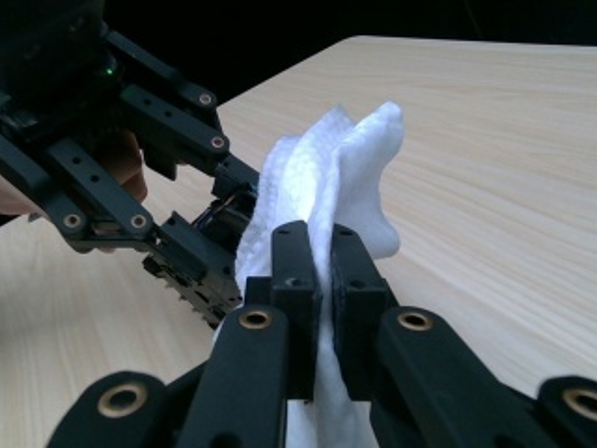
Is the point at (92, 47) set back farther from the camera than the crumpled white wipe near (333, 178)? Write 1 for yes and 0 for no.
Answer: 1
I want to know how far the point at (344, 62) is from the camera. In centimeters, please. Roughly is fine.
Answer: Roughly 56 centimeters from the viewpoint.
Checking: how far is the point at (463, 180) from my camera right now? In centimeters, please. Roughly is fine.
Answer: Roughly 30 centimeters from the viewpoint.
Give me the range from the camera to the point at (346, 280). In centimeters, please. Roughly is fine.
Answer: The camera is 8 centimeters from the point at (346, 280).
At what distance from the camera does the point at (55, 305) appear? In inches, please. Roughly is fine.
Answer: About 12 inches.
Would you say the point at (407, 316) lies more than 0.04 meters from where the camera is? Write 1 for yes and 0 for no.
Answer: 1
